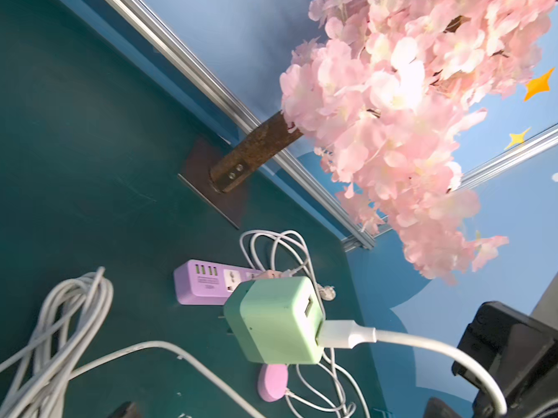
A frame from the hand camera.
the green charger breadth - 4.7 cm
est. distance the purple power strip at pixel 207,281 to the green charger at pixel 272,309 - 25.6 cm
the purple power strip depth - 36.9 cm
